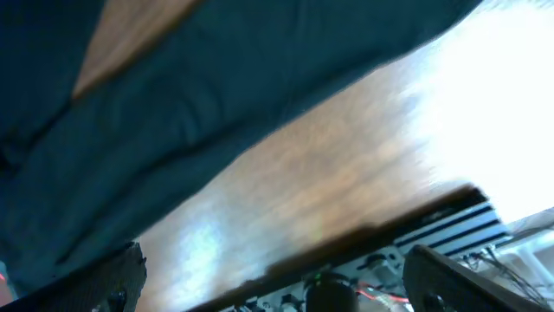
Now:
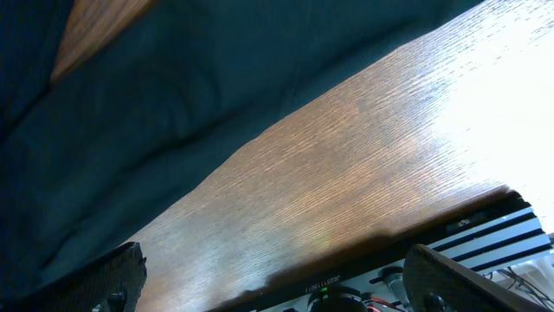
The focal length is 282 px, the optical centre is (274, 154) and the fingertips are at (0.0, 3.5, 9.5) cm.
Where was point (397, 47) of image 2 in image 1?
[375, 70]
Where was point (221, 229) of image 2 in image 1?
[224, 225]
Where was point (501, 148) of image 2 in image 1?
[464, 152]
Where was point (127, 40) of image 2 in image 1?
[143, 63]
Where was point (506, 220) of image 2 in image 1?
[471, 212]
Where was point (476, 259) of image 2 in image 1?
[447, 246]
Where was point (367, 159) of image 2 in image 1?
[353, 162]
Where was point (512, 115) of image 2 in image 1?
[472, 126]
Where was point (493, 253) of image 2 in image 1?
[461, 240]
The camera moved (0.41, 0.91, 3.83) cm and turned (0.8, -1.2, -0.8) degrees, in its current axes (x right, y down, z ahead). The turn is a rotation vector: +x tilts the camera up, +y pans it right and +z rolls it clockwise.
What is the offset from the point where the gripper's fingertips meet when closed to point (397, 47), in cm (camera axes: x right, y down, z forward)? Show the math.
In image 1: (375, 70)
Lens distortion: small
Corrected for the turn = (375, 70) rotated by (-0.8, 1.2, 0.8) degrees = (382, 75)
Parallax in y = 75 - 47 = 28 px
Pixels from centre = 75 - 154 = -79 px
Depth = (focal length * move down - pixels from centre * move ahead) / parallax = (282 * 0.91 - (-79) * 3.83) / 28 = (256.62 - (-302.57)) / 28 = 559.19 / 28 = 20.0 cm
Right of the camera = (x - centre x) * depth / focal length = (397 - 274) * 20.0 / 282 = 8.7 cm
Down from the camera = (y - centre y) * depth / focal length = (47 - 154) * 20.0 / 282 = -7.6 cm
Offset = (right, down, depth) - fingertips = (8.7, -7.6, 20.0) - (0.0, 3.5, 9.5) = (8.7, -11.1, 10.5) cm
Between the fingers? no
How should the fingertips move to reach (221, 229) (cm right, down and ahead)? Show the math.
In image 1: (224, 225)
Lens distortion: small
Corrected for the turn = (224, 225) rotated by (-0.8, 1.2, 0.8) degrees = (229, 228)
Parallax in x = 229 - 221 = 8 px, too small to triangulate
Estimated depth ≈ 32.2 cm
Right of the camera = (x - centre x) * depth / focal length = (221 - 274) * 32.2 / 282 = -6.1 cm
Down from the camera = (y - centre y) * depth / focal length = (229 - 154) * 32.2 / 282 = 8.6 cm
Offset = (right, down, depth) - fingertips = (-6.1, 8.6, 32.2) - (0.0, 3.5, 9.5) = (-6.1, 5.1, 22.7) cm
Between the fingers? no
